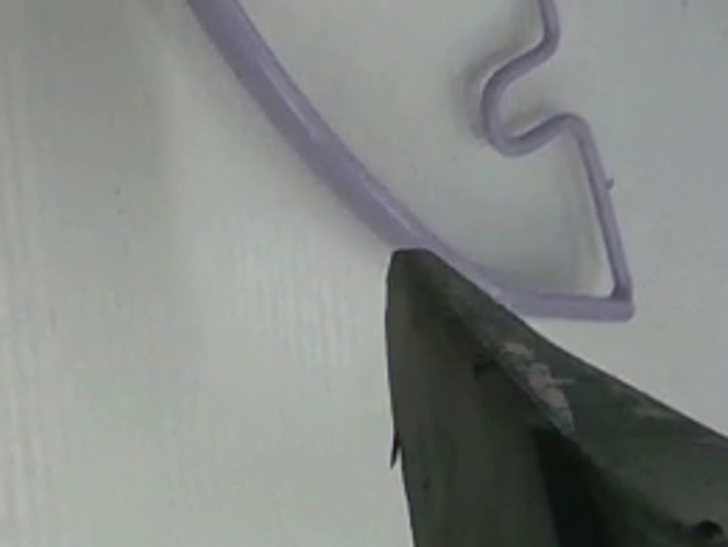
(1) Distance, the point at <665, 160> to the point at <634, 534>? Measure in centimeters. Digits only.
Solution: 29.4
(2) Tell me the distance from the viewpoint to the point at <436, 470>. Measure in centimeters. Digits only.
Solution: 12.8
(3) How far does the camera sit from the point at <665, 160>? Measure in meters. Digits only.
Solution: 0.356
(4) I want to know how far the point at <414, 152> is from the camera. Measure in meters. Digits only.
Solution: 0.298
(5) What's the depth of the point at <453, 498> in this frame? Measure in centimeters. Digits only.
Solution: 12.0
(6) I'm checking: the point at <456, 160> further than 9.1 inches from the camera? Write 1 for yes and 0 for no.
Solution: 1
